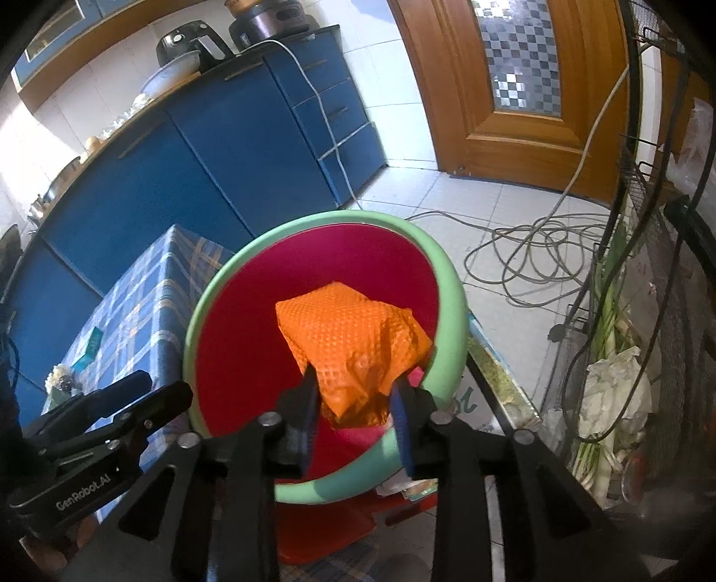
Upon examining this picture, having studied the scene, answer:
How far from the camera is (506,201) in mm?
888

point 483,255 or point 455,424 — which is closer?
point 455,424

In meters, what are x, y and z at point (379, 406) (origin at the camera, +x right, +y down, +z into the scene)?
(0.010, 0.044, 0.103)

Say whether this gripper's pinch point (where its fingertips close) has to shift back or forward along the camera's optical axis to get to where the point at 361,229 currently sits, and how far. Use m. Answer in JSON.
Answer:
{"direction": "forward", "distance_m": 0.113}

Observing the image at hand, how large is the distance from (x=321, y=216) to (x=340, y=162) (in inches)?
36.08

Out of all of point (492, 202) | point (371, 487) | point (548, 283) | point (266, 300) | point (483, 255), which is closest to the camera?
point (371, 487)

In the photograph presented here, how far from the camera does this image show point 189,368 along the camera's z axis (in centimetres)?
20.7

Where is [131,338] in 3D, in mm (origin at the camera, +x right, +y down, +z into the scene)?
(-241, 46, 221)

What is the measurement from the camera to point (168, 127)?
50.0 cm

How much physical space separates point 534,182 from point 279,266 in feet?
3.421

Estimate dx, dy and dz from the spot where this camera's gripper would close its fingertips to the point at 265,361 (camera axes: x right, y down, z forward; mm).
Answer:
(-106, 40, 174)

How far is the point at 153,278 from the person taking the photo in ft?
0.906

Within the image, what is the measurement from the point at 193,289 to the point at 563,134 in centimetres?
111.5

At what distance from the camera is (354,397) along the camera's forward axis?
0.306 ft

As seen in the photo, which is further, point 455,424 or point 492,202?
point 492,202

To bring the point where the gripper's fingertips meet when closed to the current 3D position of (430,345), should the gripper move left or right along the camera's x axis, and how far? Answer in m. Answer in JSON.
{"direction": "right", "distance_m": 0.034}

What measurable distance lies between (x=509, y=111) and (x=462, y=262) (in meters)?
0.593

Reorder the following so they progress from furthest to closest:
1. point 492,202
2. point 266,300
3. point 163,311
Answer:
point 492,202
point 266,300
point 163,311

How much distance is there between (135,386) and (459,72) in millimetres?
1093

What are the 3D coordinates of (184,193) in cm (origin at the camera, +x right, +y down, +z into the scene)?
(-47.4, -28.6, 61.8)

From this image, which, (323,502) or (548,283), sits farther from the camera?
(548,283)

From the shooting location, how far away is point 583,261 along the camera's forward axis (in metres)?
0.638

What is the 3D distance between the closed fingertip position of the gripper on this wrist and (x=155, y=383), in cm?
16.4

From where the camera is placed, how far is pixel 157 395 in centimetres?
11.3

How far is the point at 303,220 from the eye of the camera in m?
0.260

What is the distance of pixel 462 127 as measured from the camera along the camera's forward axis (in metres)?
0.834

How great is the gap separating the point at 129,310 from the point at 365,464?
0.334 meters
